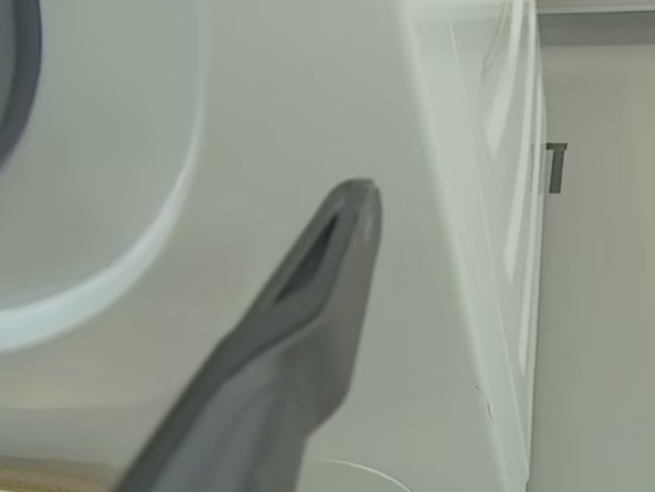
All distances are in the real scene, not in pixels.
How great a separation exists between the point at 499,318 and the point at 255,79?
0.659ft

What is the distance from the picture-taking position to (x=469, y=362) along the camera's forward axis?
0.328m

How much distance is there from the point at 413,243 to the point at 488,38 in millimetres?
133

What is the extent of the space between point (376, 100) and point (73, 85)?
11.7 centimetres

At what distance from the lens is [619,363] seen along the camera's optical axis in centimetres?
54.8

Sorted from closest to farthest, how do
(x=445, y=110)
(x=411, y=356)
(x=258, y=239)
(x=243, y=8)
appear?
1. (x=243, y=8)
2. (x=445, y=110)
3. (x=258, y=239)
4. (x=411, y=356)

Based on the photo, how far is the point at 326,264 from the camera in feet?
0.294

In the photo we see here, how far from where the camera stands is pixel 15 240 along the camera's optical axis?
362 millimetres

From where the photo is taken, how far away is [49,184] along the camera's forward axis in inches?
12.95

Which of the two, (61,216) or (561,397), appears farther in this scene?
(561,397)

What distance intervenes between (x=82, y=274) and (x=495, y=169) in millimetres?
194

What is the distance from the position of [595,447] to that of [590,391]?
45 millimetres

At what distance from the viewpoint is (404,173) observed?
25.5cm

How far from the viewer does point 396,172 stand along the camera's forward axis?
0.255 meters

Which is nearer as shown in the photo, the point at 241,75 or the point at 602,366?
the point at 241,75

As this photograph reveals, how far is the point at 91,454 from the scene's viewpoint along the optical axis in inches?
18.17

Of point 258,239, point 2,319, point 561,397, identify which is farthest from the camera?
point 561,397

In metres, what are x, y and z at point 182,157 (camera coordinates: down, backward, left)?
(-0.032, -0.276, 0.050)

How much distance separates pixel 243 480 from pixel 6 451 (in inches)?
17.72

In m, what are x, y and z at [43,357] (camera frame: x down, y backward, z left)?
(0.049, -0.388, 0.127)

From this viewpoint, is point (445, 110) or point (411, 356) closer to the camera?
point (445, 110)

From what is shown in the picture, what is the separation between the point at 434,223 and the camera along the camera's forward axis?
27.0cm

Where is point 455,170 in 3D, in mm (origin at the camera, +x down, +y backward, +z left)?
(-27, -275, -47)
